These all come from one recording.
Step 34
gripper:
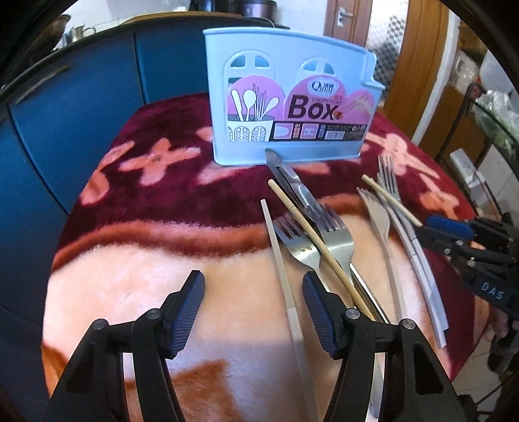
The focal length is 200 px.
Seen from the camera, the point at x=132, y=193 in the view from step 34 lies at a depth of 17cm.
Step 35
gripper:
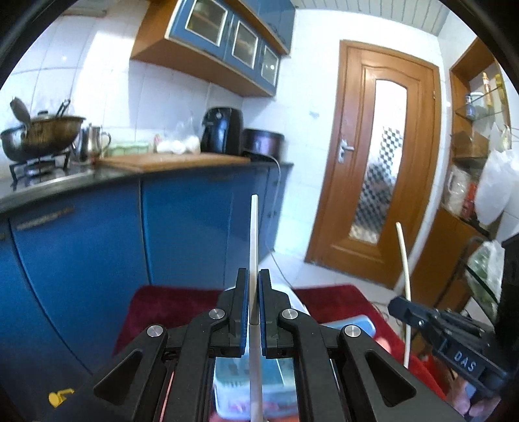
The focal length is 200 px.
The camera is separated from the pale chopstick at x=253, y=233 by 15cm.
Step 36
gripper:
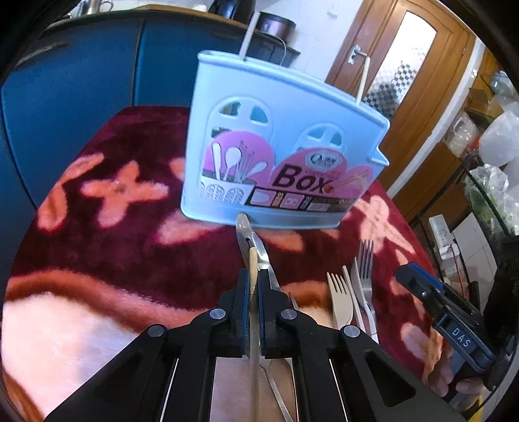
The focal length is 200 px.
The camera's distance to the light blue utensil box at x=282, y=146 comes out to 13cm.
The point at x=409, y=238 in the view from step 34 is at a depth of 14cm.
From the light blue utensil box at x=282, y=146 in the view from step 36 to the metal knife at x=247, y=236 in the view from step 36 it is 8cm.
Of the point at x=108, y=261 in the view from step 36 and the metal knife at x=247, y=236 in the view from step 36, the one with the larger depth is the metal knife at x=247, y=236 in the view from step 36.
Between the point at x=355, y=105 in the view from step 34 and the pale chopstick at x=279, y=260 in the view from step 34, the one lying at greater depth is the point at x=355, y=105 in the view from step 34.
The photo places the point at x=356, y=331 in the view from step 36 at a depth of 6cm.
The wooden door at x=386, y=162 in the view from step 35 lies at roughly 118cm from the camera.
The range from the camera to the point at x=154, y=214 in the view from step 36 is 17cm.
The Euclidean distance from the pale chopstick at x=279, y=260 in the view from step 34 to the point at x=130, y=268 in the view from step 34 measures 11cm.
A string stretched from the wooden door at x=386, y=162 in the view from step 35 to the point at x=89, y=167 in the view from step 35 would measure 168cm.
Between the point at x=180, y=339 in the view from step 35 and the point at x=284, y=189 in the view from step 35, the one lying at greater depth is the point at x=284, y=189 in the view from step 35.
